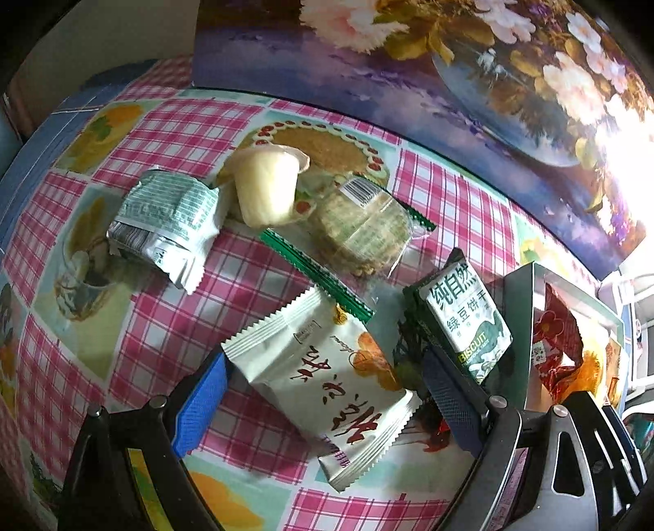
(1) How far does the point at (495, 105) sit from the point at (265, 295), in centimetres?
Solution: 22.7cm
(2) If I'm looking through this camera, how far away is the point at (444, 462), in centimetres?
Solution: 11.0cm
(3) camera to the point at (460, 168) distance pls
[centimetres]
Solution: 19.0cm
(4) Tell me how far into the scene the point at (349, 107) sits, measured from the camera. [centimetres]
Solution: 18.0cm
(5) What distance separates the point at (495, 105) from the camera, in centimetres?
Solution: 13.2cm
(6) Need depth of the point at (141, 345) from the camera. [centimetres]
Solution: 10.8cm
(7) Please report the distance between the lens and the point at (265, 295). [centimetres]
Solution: 12.9cm
